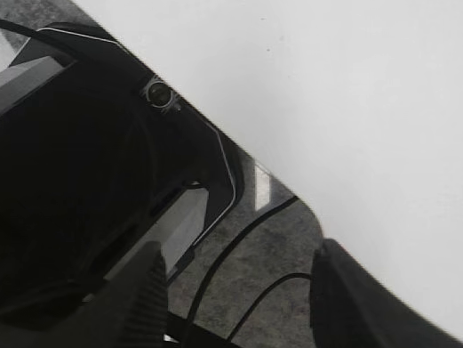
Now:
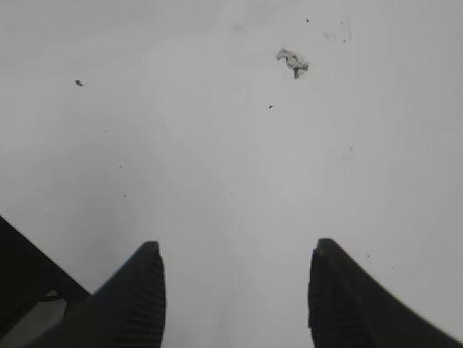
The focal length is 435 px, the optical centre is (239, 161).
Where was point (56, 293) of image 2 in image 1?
[198, 183]
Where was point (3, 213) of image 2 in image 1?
[159, 72]
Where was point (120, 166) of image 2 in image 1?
[260, 19]
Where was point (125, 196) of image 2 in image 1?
[267, 50]
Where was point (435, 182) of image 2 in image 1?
out of view
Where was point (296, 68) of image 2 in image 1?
out of view
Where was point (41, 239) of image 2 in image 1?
[193, 97]
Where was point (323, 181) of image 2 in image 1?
out of view
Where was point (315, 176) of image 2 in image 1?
out of view
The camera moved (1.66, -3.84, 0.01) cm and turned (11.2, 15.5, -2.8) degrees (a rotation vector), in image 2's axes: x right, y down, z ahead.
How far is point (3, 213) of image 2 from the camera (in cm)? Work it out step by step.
In image 1: (159, 72)
Lens distortion: small
With the camera's turn undone = (159, 72) rotated by (-11.2, -15.5, 2.8) degrees = (34, 148)
Shift in y = 148 − 213 = -65 px
Pixels from centre = 148 − 161 = -13 px
Depth = (focal length × move down − pixels from centre × move ahead) / shift = (435 × (-3.84) − (-13) × 0.01) / (-65) = (-1670.4 − (-0.13)) / (-65) = -1670.27 / (-65) = 25.7 cm
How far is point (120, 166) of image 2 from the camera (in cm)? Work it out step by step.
In image 1: (260, 19)
Lens distortion: small
With the camera's turn undone = (260, 19) rotated by (-11.2, -15.5, 2.8) degrees = (147, 105)
Shift in y = 105 − 166 = -61 px
Pixels from centre = 105 − 161 = -56 px
Depth = (focal length × move down − pixels from centre × move ahead) / shift = (435 × (-3.84) − (-56) × 0.01) / (-61) = (-1670.4 − (-0.56)) / (-61) = -1669.84 / (-61) = 27.4 cm
